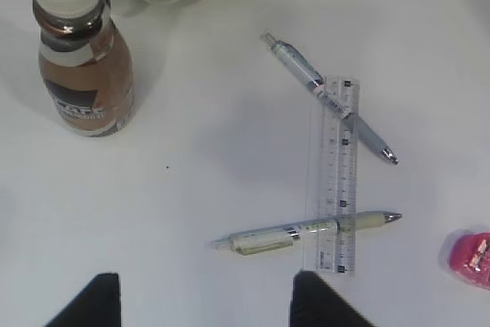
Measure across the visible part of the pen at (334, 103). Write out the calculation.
Real span ≈ 14.9 cm
Opposite edges: (267, 33), (391, 163)
Apparent span = √((391 - 267)² + (163 - 33)²) = 180 px
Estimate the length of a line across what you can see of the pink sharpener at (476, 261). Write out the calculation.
Real span ≈ 3.8 cm
Opposite edges: (476, 235), (476, 285)
Apparent span = 285 - 235 = 50 px
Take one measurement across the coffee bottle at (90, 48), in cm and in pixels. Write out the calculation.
Real span ≈ 5.0 cm
Opposite edges: (40, 54), (126, 44)
Apparent span = √((126 - 40)² + (54 - 44)²) = 87 px
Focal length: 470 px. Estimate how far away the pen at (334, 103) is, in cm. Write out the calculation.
Depth = focal length · real span / apparent span = 470 · 14.9 / 180 = 38.9 cm
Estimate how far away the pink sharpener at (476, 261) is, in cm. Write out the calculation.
Depth = focal length · real span / apparent span = 470 · 3.8 / 50 = 35.7 cm
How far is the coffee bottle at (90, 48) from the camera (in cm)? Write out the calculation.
Depth = focal length · real span / apparent span = 470 · 5.0 / 87 = 27.0 cm
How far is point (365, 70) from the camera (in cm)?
40.3
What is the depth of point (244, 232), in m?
0.361
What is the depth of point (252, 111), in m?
0.383
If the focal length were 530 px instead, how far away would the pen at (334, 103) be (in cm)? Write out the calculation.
Depth = focal length · real span / apparent span = 530 · 14.9 / 180 = 43.9 cm
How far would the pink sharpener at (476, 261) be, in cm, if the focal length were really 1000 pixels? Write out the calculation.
Depth = focal length · real span / apparent span = 1000 · 3.8 / 50 = 76.0 cm
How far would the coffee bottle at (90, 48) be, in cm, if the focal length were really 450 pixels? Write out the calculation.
Depth = focal length · real span / apparent span = 450 · 5.0 / 87 = 25.9 cm
